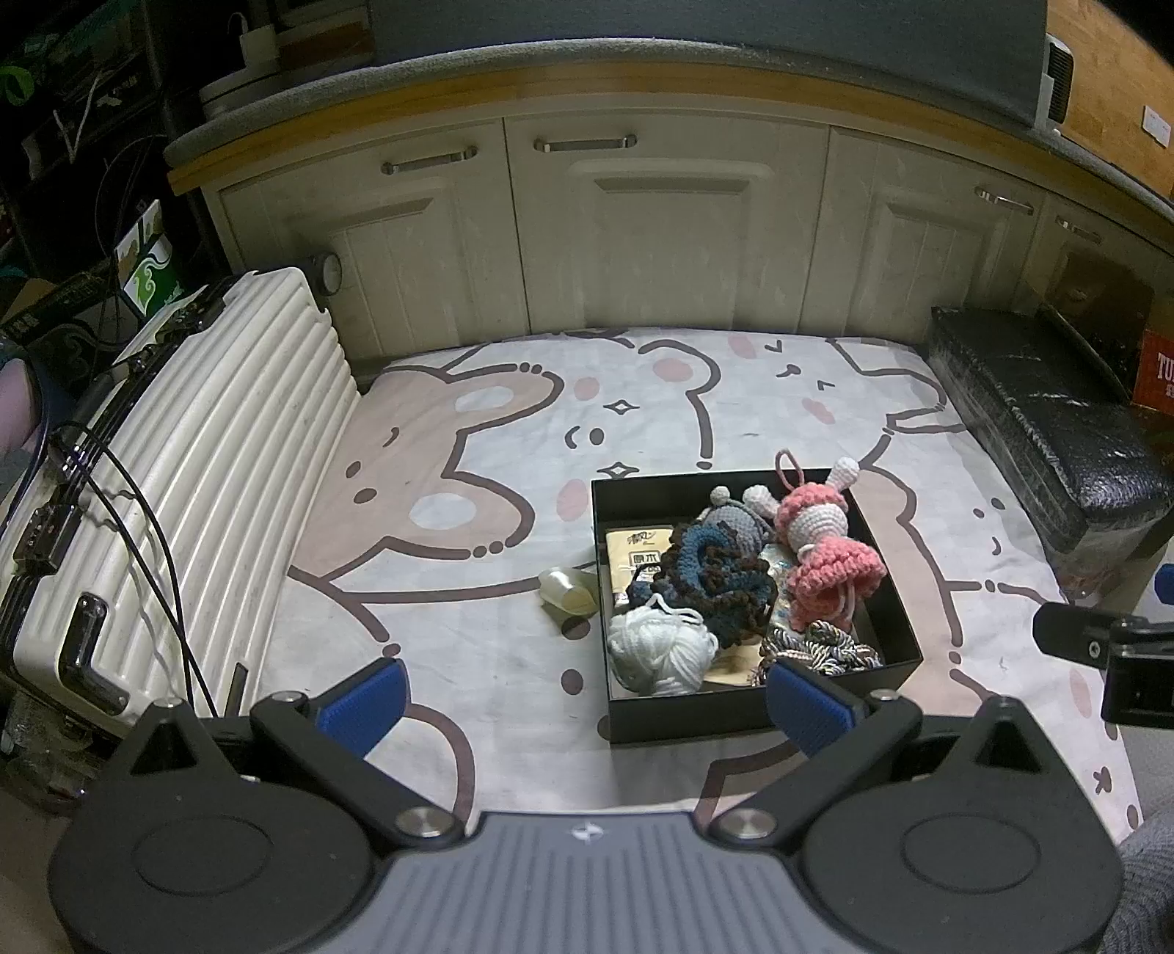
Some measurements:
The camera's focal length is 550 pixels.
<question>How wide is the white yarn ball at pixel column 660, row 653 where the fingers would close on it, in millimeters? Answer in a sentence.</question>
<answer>Measured across, the white yarn ball at pixel column 660, row 653 comes to 60 mm.</answer>
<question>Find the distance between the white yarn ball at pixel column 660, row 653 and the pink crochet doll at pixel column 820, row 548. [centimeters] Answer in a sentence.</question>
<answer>The segment joining the white yarn ball at pixel column 660, row 653 and the pink crochet doll at pixel column 820, row 548 has a length of 13.3 cm.</answer>
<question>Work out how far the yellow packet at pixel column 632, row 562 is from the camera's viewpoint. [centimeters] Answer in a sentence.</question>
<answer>The yellow packet at pixel column 632, row 562 is at a depth of 39.2 cm.</answer>
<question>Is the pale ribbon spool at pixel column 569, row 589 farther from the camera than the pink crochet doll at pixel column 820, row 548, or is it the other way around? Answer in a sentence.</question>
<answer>Measured from the camera, the farther of the pale ribbon spool at pixel column 569, row 589 and the pink crochet doll at pixel column 820, row 548 is the pale ribbon spool.</answer>
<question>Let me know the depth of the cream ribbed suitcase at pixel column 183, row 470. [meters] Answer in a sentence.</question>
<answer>The cream ribbed suitcase at pixel column 183, row 470 appears at a camera distance of 0.321 m.</answer>
